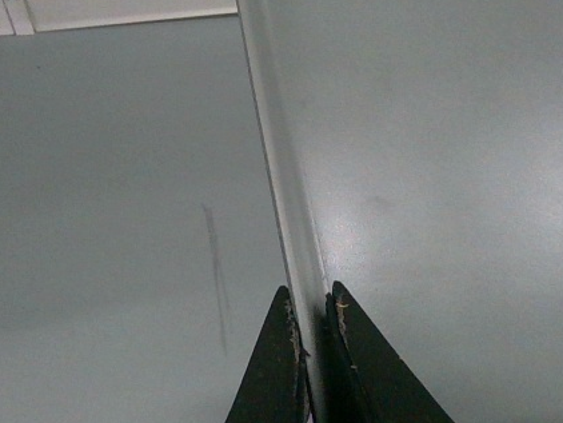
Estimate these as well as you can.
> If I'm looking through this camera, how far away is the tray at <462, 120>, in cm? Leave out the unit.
12.4
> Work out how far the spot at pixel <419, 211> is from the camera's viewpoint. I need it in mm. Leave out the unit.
116
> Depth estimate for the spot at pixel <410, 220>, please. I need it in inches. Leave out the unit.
4.5
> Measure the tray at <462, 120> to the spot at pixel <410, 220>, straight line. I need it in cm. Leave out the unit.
2.8
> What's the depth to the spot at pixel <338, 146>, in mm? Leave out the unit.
113
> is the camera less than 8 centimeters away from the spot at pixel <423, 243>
no
